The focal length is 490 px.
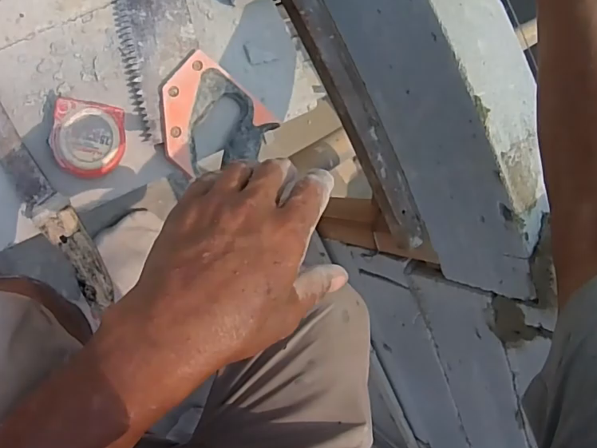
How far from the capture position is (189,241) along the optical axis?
0.792 feet

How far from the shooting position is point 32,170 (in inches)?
16.82

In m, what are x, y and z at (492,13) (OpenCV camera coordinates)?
(0.210, -0.215, 0.458)

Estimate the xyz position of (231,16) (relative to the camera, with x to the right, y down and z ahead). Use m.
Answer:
(-0.073, -0.230, 0.510)

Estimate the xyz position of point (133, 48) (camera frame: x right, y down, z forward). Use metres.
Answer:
(-0.169, -0.179, 0.464)

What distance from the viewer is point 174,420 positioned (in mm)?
695

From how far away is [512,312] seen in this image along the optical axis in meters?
0.576

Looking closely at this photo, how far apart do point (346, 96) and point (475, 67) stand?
0.667 feet

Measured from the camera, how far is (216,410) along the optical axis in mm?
516

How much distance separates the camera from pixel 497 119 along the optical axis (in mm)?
466

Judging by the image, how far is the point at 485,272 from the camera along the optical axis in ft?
1.913

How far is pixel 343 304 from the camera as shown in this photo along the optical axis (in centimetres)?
57.7

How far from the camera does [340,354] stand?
0.548m

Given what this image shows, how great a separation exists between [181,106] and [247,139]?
77 millimetres
